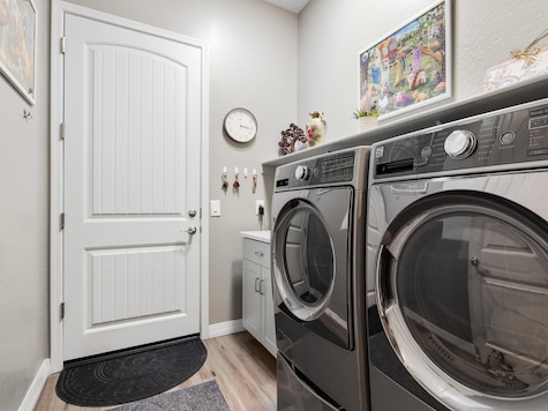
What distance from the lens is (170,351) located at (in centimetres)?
216

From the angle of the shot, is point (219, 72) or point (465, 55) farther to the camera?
point (219, 72)

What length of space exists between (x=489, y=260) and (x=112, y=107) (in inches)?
90.6

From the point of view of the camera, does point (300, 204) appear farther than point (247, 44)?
No

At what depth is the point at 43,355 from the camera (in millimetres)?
1880

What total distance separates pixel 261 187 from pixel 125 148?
1025 mm

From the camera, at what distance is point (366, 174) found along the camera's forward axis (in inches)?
38.0

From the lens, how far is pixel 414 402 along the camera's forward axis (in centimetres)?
77

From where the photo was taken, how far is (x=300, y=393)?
48.4 inches

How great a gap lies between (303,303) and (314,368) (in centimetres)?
25

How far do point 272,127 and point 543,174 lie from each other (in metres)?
2.28

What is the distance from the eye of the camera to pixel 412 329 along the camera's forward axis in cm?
80

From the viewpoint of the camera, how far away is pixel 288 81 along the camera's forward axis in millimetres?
2733

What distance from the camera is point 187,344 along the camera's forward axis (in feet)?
7.41

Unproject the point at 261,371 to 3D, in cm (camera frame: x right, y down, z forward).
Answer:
(-7, 103, 186)

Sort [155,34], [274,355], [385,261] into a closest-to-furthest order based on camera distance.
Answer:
[385,261], [274,355], [155,34]

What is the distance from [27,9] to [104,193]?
101 cm

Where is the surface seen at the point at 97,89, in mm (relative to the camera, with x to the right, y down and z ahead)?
(-1142, -756, 2125)

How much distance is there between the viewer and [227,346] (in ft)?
7.23

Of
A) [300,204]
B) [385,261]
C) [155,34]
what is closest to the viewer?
[385,261]

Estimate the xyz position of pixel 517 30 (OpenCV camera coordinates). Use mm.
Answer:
(1009, -722, 1190)

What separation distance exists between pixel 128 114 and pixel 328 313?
1.92 metres
